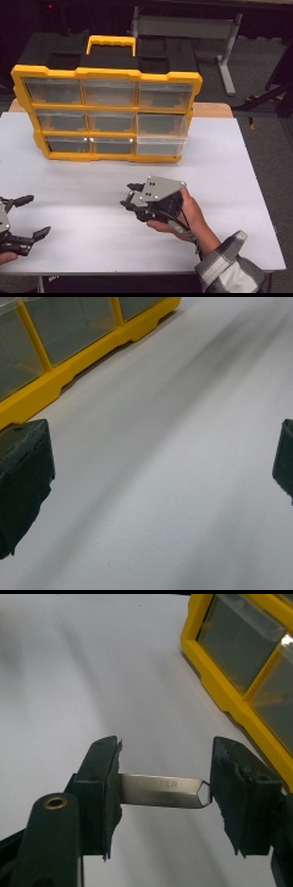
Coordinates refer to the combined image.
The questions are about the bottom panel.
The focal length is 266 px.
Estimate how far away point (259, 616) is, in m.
0.246
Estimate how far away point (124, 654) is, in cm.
33.7
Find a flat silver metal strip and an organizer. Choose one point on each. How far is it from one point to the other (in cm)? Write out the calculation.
Flat silver metal strip: pixel (159, 791), depth ≈ 9.7 cm
Organizer: pixel (225, 686), depth ≈ 30.0 cm
Difference across the image ≈ 11.8 cm
Depth difference = 30.0 − 9.7 = 20.3 cm
Distance = √(difference across the image² + depth difference²) = √(11.8² + 20.3²) = 23.5 cm
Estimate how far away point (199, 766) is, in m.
0.247
